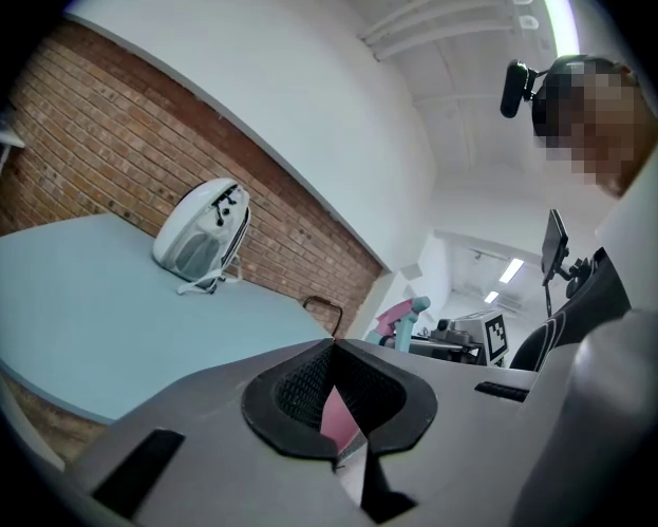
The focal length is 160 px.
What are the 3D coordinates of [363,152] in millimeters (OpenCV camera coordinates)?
(250, -797, 993)

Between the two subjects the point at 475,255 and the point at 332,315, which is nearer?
the point at 332,315

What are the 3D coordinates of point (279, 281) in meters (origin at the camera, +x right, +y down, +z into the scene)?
(-0.336, 0.122, 1.049)

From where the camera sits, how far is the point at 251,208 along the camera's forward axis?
2.653ft

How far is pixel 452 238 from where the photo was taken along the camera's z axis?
159.7 cm

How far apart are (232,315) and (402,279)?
5.838 ft

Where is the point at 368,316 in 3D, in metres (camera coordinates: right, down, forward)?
(0.432, 0.586, 1.689)

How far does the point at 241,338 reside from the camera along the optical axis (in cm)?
40.5

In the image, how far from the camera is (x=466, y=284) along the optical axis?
4.336 m

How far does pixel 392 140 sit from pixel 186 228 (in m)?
1.575

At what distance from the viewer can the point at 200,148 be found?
543 mm

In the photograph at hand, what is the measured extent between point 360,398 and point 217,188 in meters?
0.658

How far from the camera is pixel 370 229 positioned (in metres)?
1.251

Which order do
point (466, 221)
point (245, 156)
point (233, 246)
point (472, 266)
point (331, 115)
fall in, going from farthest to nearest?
point (472, 266) > point (466, 221) > point (331, 115) > point (245, 156) > point (233, 246)

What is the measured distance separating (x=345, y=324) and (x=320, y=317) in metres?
0.446

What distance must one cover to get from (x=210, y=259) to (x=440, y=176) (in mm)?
2673

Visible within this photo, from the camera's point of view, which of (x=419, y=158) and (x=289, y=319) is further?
(x=419, y=158)

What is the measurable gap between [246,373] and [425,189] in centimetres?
223.9

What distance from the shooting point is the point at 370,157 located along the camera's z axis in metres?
1.041

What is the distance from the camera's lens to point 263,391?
0.163 feet

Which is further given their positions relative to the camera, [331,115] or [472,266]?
[472,266]

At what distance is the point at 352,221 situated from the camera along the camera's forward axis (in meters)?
1.110

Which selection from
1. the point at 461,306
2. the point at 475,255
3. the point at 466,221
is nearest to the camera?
the point at 466,221
